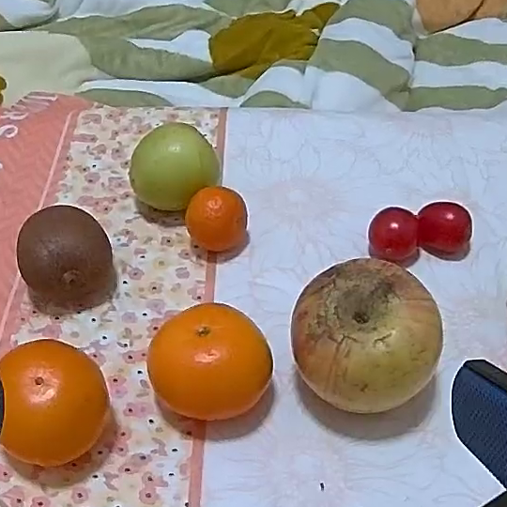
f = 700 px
Relative to the brown kiwi, is the camera's pointing error a leftward one? Format: JSON

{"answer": "no"}

Suppose the brown kiwi moved straight down the image without any sideways drift. Would it end up in the right half of the frame? Format: JSON

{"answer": "no"}

